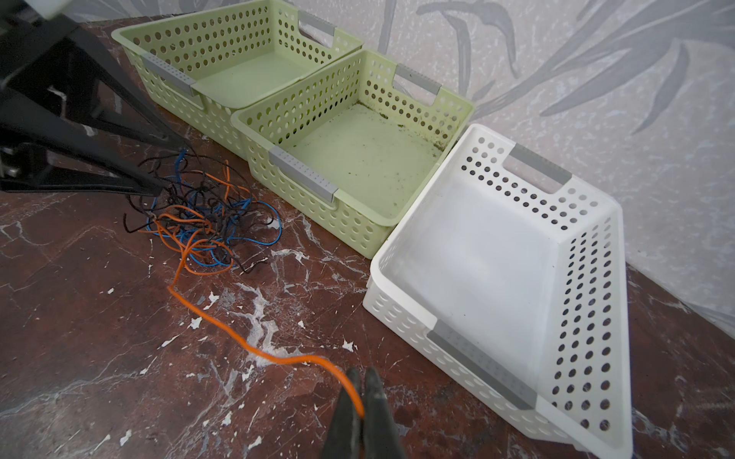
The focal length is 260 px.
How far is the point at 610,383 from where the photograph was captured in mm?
204

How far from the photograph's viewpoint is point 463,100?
399 millimetres

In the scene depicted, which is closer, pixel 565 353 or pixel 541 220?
pixel 565 353

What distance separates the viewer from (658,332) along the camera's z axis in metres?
0.34

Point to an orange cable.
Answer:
(239, 340)

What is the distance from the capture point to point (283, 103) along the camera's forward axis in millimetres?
329

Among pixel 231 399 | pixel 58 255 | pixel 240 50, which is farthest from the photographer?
pixel 240 50

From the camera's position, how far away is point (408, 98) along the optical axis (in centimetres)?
44.3

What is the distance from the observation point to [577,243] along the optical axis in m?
0.35

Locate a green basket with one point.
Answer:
(358,222)

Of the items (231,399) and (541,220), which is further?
(541,220)

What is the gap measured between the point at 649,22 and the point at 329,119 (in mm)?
423

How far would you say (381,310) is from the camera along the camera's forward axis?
248 millimetres

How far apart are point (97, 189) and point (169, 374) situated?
0.473ft

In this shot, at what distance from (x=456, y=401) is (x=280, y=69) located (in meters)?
0.57

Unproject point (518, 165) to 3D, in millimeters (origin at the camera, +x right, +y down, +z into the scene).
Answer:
(225, -87, 365)

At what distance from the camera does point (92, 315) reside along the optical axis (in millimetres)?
225

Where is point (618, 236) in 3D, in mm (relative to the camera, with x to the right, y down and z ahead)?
(293, 6, 290)

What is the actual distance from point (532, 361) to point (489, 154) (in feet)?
0.84
